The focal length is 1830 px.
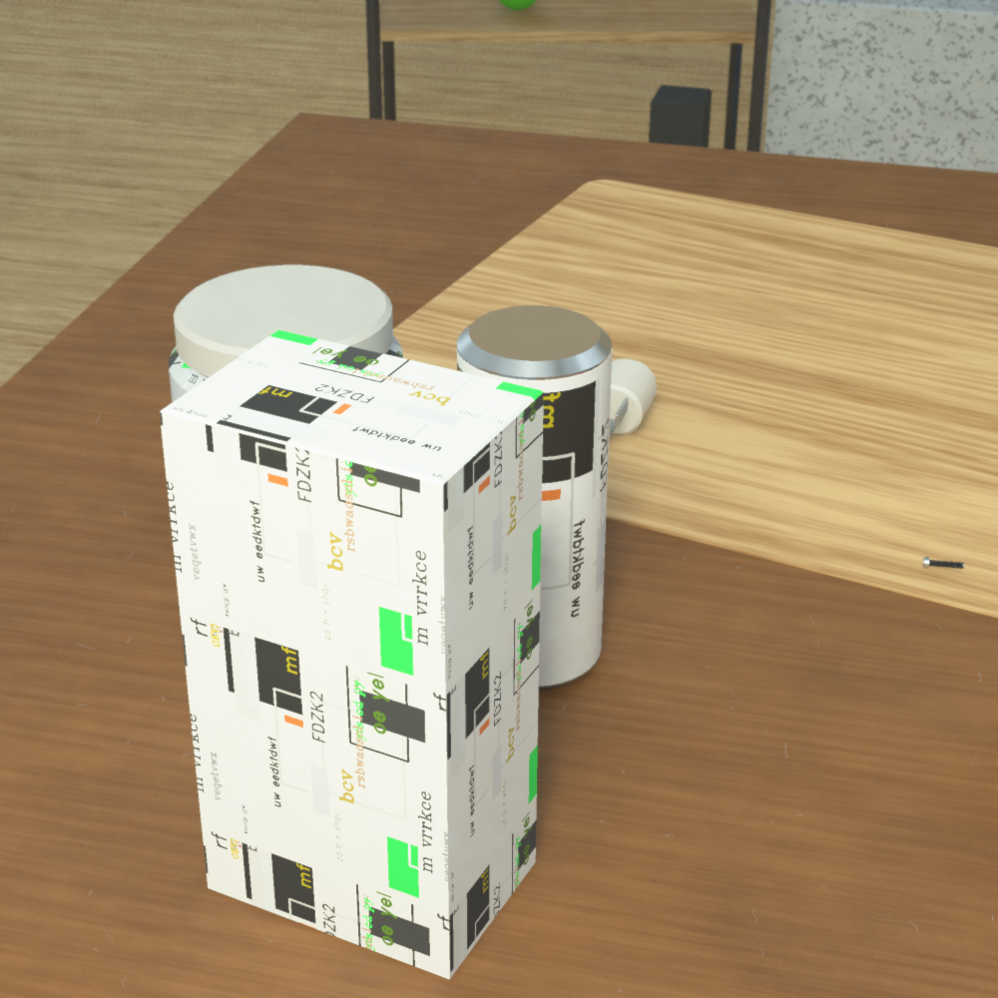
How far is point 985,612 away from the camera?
2.350 ft

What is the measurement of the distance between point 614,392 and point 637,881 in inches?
11.77

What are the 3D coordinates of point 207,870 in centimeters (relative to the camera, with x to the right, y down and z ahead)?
(-9.2, 11.7, 57.6)

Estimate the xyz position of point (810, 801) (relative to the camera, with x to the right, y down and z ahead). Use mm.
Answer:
(105, 102, 618)

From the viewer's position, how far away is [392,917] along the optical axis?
21.44 inches

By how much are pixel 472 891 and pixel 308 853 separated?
50 mm

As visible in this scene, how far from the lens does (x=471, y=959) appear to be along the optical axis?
1.817 ft

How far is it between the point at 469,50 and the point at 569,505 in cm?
320.6

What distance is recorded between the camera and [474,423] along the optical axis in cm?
48.7

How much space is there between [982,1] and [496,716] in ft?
7.992

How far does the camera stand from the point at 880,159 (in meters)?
2.810

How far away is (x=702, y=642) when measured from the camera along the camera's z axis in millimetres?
700

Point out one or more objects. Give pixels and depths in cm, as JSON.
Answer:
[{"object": "box", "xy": [361, 638], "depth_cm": 49.8}]

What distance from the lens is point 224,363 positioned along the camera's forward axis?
2.028ft

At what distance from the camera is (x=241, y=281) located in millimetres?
662

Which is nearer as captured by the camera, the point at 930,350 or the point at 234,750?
the point at 234,750

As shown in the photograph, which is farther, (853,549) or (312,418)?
(853,549)

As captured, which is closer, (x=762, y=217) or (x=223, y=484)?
(x=223, y=484)
